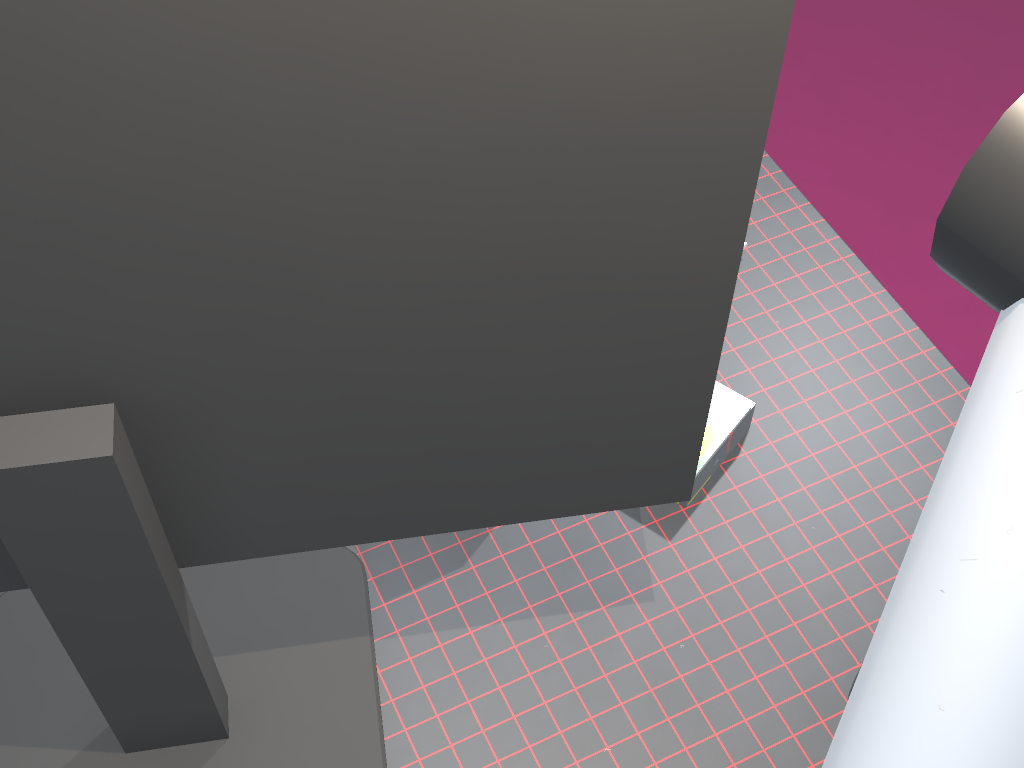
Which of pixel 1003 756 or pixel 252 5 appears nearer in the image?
pixel 1003 756

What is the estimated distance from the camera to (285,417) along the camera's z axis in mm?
542

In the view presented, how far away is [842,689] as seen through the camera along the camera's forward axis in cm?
74.5

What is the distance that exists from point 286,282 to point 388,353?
0.191ft

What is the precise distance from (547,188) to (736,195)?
0.071 meters

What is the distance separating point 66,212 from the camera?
436 mm

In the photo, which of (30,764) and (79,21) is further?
(30,764)

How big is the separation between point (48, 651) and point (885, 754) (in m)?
0.544

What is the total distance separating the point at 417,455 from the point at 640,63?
220 mm

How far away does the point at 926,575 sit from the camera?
1.124 ft

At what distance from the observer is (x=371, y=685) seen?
73.4 cm

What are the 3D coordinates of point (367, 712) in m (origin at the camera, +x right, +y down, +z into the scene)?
(-0.079, 0.180, 0.724)

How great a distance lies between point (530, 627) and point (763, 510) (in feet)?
0.543

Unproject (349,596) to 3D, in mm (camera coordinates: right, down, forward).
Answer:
(-94, 123, 767)

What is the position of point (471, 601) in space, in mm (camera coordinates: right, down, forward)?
(-24, 128, 777)

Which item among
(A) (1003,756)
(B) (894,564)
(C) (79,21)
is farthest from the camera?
(B) (894,564)

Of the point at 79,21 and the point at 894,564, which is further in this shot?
the point at 894,564

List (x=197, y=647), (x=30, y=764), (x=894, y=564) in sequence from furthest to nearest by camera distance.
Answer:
(x=894, y=564) > (x=30, y=764) > (x=197, y=647)

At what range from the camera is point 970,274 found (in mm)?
354

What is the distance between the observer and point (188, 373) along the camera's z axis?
51.1 cm

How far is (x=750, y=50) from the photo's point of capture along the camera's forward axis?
1.404 feet

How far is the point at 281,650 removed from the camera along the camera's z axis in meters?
0.746

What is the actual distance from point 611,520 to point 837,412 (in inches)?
6.80
